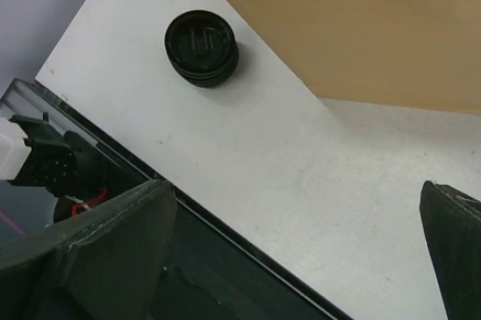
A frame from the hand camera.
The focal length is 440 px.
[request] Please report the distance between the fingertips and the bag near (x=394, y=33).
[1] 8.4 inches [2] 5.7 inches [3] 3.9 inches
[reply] 1
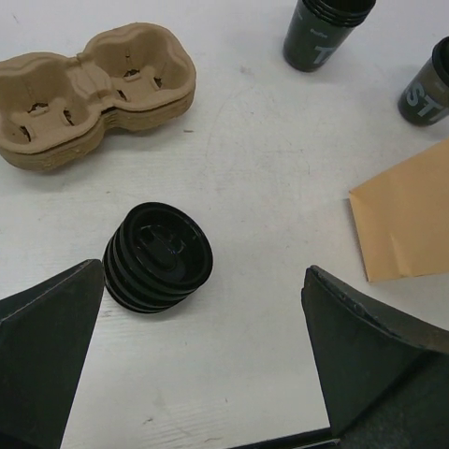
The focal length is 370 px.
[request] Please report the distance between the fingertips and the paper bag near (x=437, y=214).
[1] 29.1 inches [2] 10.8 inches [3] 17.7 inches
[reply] 2
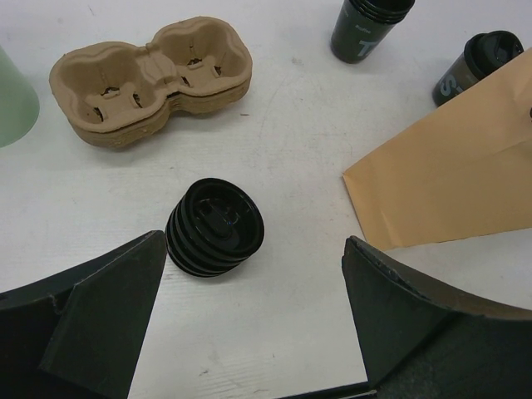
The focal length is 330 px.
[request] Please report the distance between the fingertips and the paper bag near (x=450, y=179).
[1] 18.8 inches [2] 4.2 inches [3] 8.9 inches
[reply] 3
